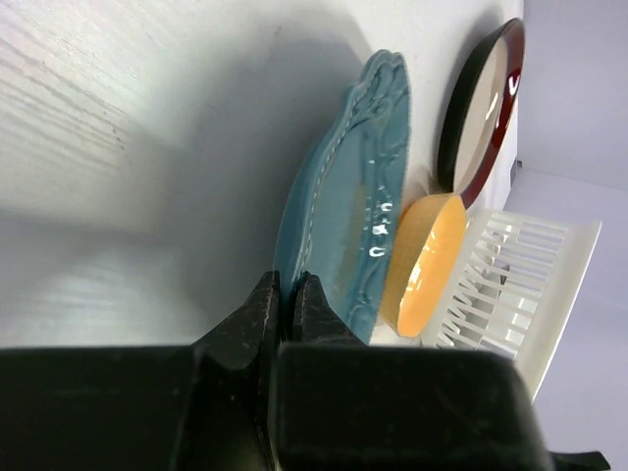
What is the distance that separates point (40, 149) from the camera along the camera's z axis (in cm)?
10.9

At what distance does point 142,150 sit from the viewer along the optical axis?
0.134 meters

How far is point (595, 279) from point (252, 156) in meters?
0.930

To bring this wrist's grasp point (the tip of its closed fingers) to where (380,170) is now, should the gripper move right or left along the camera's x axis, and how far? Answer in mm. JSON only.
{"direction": "right", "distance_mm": 55}

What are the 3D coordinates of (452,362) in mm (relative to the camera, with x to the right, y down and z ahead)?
(13, 11, 34)

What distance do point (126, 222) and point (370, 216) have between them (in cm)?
17.4

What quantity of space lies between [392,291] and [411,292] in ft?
0.378

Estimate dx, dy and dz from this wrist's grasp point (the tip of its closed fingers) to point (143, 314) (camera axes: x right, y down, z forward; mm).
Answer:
(-62, 14, 8)

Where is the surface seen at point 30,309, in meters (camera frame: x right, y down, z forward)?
(-0.088, 0.022, 0.121)

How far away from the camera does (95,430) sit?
30 mm

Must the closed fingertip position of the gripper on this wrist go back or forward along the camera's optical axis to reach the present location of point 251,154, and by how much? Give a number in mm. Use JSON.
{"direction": "forward", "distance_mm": 27}

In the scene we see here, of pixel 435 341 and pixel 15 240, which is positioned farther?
pixel 435 341

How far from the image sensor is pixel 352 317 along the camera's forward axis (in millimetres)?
262

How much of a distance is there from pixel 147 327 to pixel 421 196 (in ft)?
0.971

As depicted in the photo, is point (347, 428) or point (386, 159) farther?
point (386, 159)

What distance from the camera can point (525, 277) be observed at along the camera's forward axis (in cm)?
51.0

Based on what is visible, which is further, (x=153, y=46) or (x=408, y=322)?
(x=408, y=322)

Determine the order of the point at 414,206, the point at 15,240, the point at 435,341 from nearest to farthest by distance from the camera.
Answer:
1. the point at 15,240
2. the point at 414,206
3. the point at 435,341

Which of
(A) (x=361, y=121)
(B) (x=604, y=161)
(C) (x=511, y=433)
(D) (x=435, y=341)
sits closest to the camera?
(C) (x=511, y=433)

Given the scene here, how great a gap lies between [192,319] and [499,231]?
0.524m

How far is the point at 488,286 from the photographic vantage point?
529mm

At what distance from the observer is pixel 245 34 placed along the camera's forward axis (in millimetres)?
152

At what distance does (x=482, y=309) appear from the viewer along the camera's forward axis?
0.522m

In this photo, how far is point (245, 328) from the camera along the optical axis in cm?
9.1

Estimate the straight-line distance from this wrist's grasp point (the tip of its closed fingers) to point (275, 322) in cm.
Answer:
5.2

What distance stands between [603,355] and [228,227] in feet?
3.051

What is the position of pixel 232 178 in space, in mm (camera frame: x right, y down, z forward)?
(-33, -27, 172)
